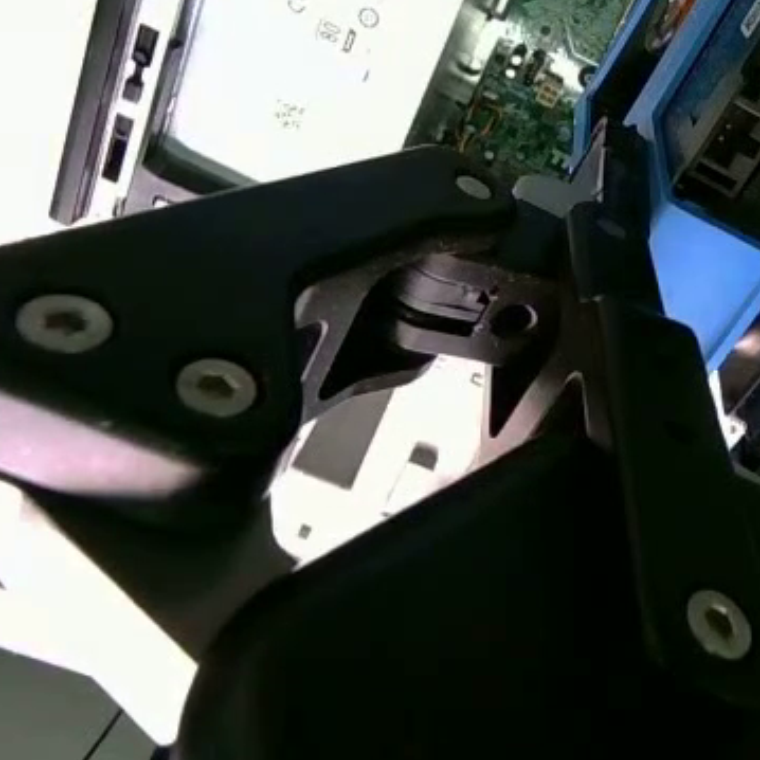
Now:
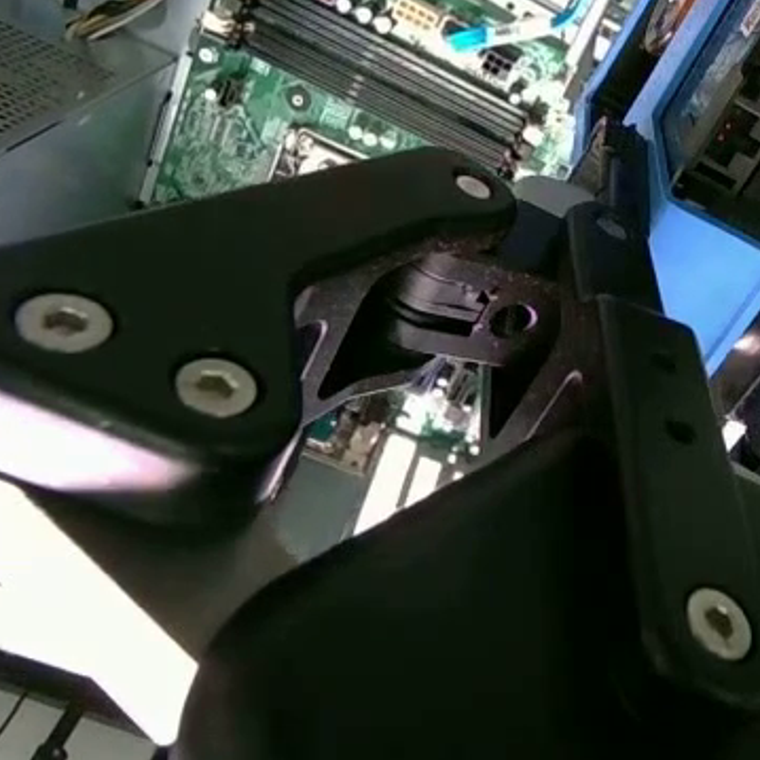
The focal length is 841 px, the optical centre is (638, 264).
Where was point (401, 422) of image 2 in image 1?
hidden
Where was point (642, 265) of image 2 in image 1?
on the gripper
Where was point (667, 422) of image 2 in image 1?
on the gripper
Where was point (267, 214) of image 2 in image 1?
on the gripper
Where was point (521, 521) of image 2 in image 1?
on the gripper
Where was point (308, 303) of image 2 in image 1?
on the gripper
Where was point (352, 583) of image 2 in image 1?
on the gripper
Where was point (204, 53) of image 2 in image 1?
out of view
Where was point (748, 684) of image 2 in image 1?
on the gripper
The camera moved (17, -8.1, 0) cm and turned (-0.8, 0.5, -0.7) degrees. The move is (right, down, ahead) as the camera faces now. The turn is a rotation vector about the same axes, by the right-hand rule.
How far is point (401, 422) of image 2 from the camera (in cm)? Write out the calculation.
In image 1: hidden, so can't triangulate
Estimated depth ≈ 48.5 cm
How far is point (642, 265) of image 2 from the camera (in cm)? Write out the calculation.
In image 1: it moves with the camera, so can't triangulate
Estimated depth ≈ 11.3 cm
